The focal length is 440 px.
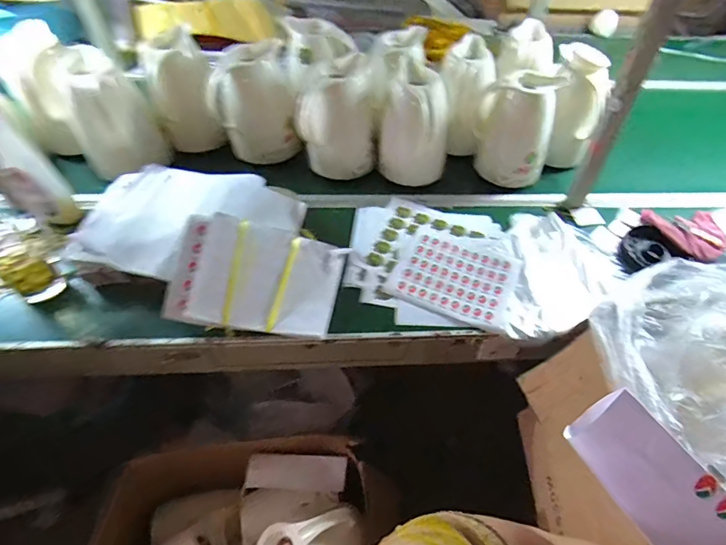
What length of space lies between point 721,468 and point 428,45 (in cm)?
133.1

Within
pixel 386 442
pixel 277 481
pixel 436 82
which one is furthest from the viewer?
pixel 386 442

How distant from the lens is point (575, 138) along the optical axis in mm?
1080

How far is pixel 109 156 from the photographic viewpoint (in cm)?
106.0

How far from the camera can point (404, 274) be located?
2.878ft

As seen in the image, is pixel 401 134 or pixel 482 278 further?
pixel 401 134

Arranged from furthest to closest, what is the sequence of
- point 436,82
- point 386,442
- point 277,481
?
point 386,442 > point 277,481 > point 436,82

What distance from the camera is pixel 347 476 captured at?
1.08m

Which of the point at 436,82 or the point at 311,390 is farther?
the point at 311,390

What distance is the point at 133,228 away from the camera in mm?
861

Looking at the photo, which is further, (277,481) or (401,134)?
(277,481)

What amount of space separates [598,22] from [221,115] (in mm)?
1472

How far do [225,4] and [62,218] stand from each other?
2.515ft

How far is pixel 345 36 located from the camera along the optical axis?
1.07 metres

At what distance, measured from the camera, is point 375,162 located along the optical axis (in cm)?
105.3

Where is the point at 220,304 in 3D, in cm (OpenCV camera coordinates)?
(-24.4, 5.7, 80.2)

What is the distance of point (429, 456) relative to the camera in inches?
50.76

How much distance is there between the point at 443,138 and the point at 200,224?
58.3cm

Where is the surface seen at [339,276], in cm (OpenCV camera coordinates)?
(-4.1, 0.9, 86.2)

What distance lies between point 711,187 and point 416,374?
140.9cm

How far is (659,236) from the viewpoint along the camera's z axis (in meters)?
0.91

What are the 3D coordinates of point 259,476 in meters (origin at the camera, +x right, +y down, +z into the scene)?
(-0.241, 0.490, 1.083)

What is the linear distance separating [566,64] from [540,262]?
53.0 cm
